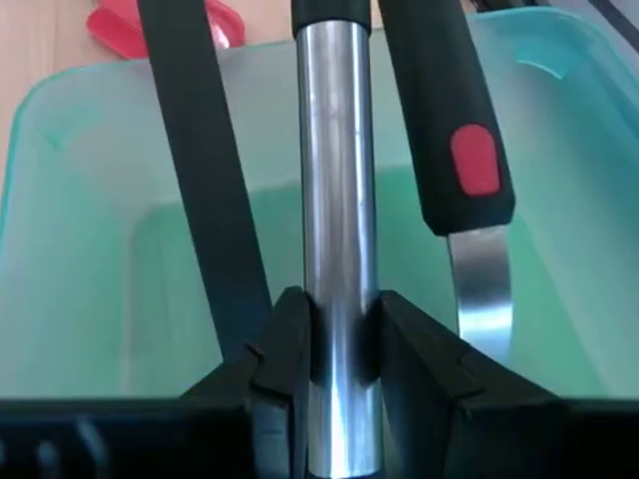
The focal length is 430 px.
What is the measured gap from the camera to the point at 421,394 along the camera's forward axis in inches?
2.91

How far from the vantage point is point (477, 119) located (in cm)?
11.8

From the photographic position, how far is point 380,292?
10.3 cm

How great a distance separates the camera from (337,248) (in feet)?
0.315

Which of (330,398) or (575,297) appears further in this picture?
(575,297)

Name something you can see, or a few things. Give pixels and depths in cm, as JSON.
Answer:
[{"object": "steel-handled spatula", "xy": [333, 159], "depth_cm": 9.7}]

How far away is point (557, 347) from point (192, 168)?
0.140 metres

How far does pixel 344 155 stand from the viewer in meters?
0.097

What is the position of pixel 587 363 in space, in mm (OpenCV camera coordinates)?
(94, 44, 155)

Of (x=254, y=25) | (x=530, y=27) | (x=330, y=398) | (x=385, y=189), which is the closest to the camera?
(x=330, y=398)

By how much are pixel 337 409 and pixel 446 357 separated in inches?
1.31

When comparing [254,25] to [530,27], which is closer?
[530,27]

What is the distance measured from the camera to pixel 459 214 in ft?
0.378

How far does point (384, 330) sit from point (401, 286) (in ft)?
0.267

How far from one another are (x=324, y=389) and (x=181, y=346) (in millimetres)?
82

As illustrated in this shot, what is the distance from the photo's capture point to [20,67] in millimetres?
228

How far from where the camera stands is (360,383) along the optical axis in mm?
95

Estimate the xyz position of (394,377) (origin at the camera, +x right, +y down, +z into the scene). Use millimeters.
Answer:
(15, 27, 87)
